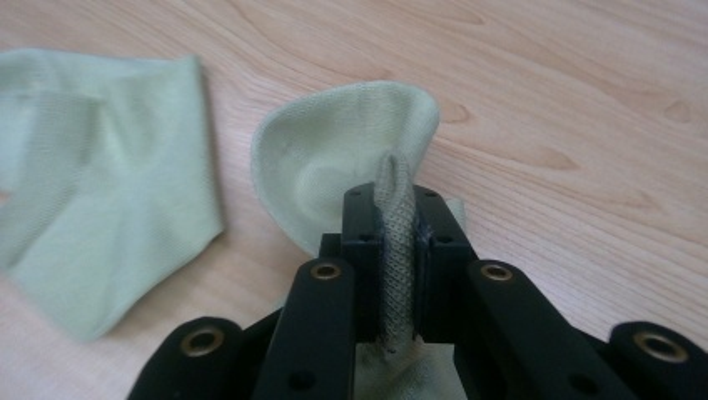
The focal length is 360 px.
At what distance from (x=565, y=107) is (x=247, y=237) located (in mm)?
157

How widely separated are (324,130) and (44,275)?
0.108m

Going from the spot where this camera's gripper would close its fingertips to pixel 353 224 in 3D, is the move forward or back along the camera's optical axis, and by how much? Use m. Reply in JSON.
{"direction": "back", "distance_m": 0.028}

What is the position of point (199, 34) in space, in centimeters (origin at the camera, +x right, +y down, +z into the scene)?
(-7.6, -8.2, 17.7)

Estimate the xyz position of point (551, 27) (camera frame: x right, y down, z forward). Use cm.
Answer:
(10.6, -9.2, 19.3)

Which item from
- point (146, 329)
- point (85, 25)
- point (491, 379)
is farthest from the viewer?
point (85, 25)

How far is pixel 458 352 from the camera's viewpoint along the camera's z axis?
0.078 m

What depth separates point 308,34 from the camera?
0.181m

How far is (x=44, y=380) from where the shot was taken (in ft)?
0.373

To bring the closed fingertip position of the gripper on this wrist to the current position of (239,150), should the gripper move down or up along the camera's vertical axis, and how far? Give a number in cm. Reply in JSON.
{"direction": "up", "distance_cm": 2.7}

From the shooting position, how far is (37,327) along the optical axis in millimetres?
120

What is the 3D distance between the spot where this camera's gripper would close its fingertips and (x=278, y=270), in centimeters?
4.6

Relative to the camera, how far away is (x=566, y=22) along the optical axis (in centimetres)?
19.5

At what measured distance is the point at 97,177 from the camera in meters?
0.134

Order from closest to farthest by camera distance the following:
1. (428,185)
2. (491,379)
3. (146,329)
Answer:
(491,379), (146,329), (428,185)

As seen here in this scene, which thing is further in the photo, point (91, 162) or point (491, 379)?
point (91, 162)

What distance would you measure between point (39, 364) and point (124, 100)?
97mm

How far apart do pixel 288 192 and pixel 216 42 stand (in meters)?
0.108

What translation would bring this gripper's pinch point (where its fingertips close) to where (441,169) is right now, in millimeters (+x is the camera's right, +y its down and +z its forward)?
(29, -19, 42)

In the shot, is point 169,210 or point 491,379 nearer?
point 491,379

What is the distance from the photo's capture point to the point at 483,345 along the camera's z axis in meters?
0.065

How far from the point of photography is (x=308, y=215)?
0.112 meters

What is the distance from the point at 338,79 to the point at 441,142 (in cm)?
5.7

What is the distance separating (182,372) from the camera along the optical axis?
0.173 ft

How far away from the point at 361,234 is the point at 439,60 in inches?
5.18

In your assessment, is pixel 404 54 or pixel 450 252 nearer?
pixel 450 252

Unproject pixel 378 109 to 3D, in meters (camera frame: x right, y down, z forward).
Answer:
(0.008, -0.029, 0.117)
